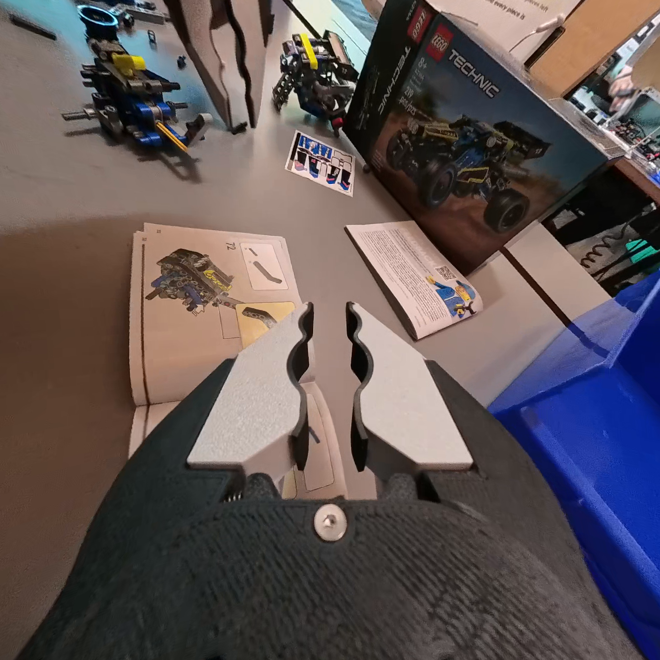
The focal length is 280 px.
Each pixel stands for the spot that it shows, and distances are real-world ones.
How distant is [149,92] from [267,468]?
29.0 cm

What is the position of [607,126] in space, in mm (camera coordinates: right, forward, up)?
(1152, 1151, 845)

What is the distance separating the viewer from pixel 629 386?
32.9 cm

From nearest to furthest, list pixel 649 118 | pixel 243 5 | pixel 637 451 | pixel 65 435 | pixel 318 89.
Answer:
pixel 65 435 → pixel 243 5 → pixel 637 451 → pixel 318 89 → pixel 649 118

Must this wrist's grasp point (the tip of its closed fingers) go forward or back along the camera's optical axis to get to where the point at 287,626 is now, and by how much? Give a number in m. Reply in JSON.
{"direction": "back", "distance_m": 0.114}

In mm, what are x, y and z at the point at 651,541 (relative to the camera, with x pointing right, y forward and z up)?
(269, 232, -177)

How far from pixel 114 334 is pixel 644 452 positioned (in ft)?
1.576

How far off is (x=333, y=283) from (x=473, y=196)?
0.169 metres

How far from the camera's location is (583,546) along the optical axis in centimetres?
17.8

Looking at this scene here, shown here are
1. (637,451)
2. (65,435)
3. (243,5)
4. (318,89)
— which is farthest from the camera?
(318,89)

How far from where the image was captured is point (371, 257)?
27.0 centimetres

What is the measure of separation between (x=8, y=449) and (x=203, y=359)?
3.49 inches

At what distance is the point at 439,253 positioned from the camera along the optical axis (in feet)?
1.027

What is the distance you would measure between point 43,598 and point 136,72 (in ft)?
1.085

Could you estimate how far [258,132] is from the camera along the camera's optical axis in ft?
1.007

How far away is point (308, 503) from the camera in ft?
0.172

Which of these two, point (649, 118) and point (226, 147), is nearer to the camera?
point (226, 147)

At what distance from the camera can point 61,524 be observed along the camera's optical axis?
12.1cm

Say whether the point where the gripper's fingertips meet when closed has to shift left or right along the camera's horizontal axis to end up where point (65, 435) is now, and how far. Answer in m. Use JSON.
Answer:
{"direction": "left", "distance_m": 0.129}

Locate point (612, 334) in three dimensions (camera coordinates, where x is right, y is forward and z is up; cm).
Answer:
(18.9, 18.5, -0.3)

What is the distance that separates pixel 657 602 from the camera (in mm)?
154

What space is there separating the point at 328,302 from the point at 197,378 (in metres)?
0.116

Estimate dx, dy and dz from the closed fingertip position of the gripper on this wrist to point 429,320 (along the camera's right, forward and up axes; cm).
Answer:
(9.1, 9.9, -0.6)

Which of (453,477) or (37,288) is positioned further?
(37,288)

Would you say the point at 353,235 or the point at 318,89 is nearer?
the point at 353,235

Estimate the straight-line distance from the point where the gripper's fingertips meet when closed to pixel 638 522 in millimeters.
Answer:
329

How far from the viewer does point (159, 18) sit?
0.332 m
